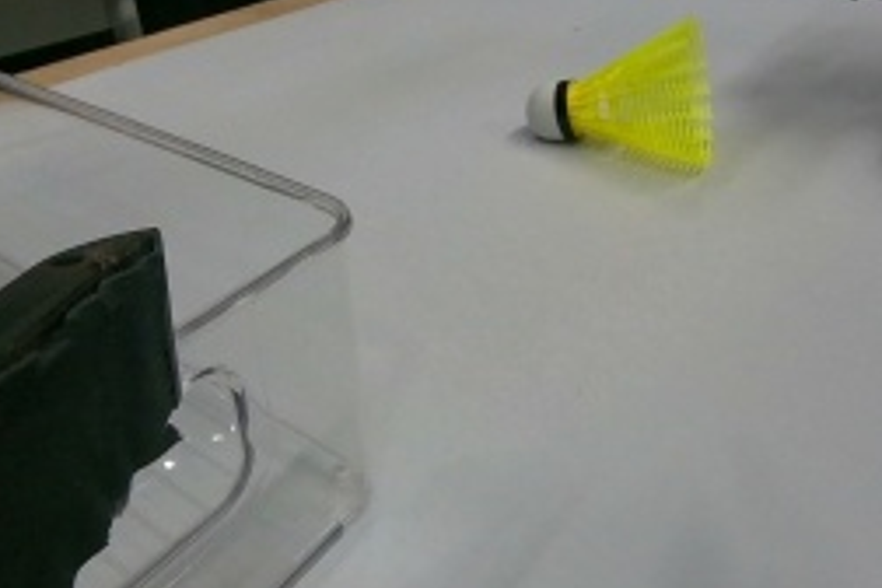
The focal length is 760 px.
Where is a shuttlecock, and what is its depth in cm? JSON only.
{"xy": [635, 99], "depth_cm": 32.6}
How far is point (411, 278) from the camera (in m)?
0.262
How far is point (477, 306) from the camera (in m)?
0.249
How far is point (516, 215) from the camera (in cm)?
29.7
